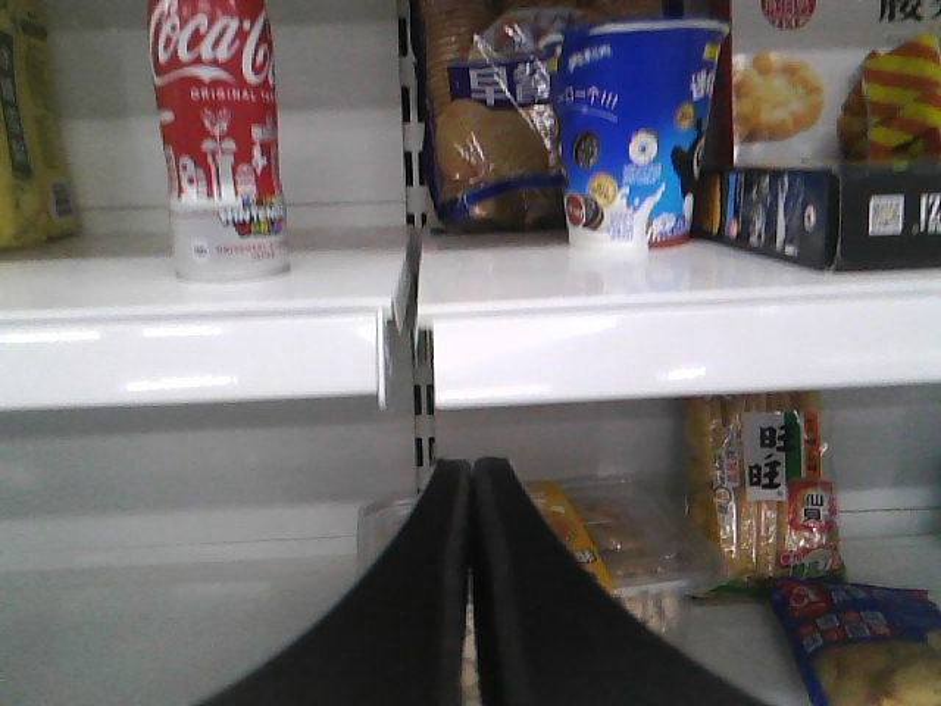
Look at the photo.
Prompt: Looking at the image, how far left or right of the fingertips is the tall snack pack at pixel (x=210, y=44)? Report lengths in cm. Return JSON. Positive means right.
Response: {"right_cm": -10.5}

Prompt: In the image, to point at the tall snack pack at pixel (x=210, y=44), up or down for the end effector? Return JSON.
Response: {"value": "up"}

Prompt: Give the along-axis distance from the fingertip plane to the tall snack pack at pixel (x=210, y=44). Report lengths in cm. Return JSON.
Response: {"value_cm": 22.2}

